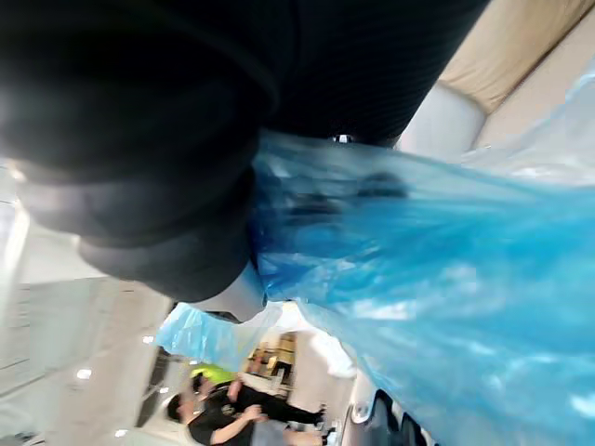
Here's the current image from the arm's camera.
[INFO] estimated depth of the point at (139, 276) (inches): 2.8
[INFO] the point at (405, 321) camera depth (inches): 3.6
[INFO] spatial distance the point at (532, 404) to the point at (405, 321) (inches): 1.5
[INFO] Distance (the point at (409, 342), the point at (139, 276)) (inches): 3.2
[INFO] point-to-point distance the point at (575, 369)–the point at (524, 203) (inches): 1.9
